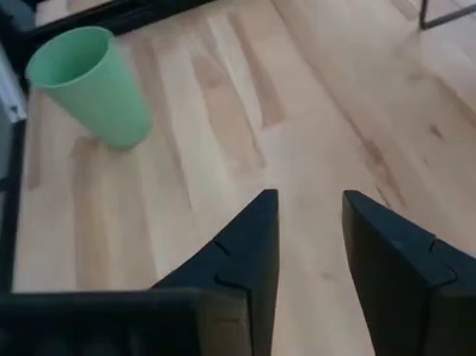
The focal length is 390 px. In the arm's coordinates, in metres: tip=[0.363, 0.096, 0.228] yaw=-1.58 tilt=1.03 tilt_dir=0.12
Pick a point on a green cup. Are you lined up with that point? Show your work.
Green cup: at (102, 94)
Where the gripper would land if it went straight down: (359, 353)
Error right in the image ≈ -0.220 m
Error up in the image ≈ 0.214 m
Image right, in the arm's axes = (cos(yaw), sin(yaw)) = (cos(-1.58), sin(-1.58)) = (-0.009, -1.000)
Image up, in the arm's axes = (-sin(yaw), cos(yaw)) = (1.000, -0.009)
Move = error right × image right + error up × image up = -0.220 × (-0.009, -1.000) + 0.214 × (1.000, -0.009) = (0.216, 0.218) m
New position = tip + move = (0.363, 0.096) + (0.216, 0.218) = (0.579, 0.314) m
Length of the move = √(0.216² + 0.218²) = 0.307 m
Lined up (within 0.02 m)? 0.307 ≥ 0.02, so no
